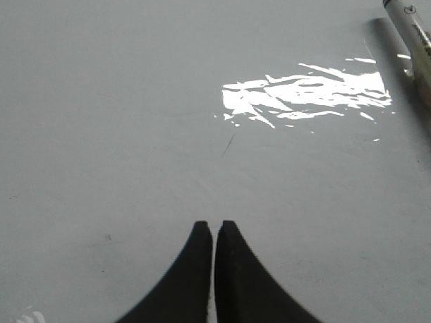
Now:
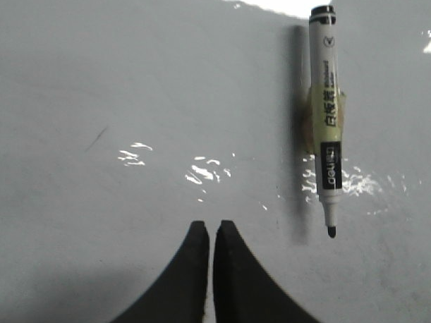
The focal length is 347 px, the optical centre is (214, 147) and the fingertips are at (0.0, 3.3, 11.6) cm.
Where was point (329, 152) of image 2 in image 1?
out of view
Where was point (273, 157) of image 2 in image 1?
[400, 132]
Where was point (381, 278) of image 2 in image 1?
out of view
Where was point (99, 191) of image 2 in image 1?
[241, 189]
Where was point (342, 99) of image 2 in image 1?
out of view
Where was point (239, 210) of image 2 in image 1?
[384, 191]
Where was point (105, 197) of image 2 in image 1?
[247, 194]
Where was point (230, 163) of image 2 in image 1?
[355, 146]
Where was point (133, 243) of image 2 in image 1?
[283, 235]
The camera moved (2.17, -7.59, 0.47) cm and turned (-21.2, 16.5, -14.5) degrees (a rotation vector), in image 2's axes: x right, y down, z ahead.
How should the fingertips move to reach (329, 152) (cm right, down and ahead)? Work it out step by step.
In image 1: out of view, so can't triangulate
Depth ≈ 20.0 cm
Right of the camera = (x - centre x) · depth / focal length = (329 - 214) · 20.0 / 347 = 6.6 cm
Down from the camera = (y - centre y) · depth / focal length = (152 - 147) · 20.0 / 347 = 0.3 cm
Offset = (right, down, depth) - fingertips = (6.6, 0.3, 20.0) - (0.0, 3.3, 11.6) = (6.6, -3.0, 8.4) cm
Between the fingers? no
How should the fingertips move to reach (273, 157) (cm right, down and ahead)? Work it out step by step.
In image 1: (400, 132)
Lens distortion: small
Corrected for the turn = (400, 132) rotated by (21.2, -16.5, 14.5) degrees = (307, 39)
Parallax in y = 39 - 157 = -118 px
Pixels from centre = 39 - 147 = -108 px
Depth = (focal length · move down - pixels from centre · move ahead) / parallax = (347 · (-7.59) - (-108) · 0.47) / (-118) = (-2633.73 - (-50.76)) / (-118) = -2582.97 / (-118) = 21.9 cm
Right of the camera = (x - centre x) · depth / focal length = (273 - 214) · 21.9 / 347 = 3.7 cm
Down from the camera = (y - centre y) · depth / focal length = (157 - 147) · 21.9 / 347 = 0.6 cm
Offset = (right, down, depth) - fingertips = (3.7, 0.6, 21.9) - (0.0, 3.3, 11.6) = (3.7, -2.7, 10.3) cm
Between the fingers? no
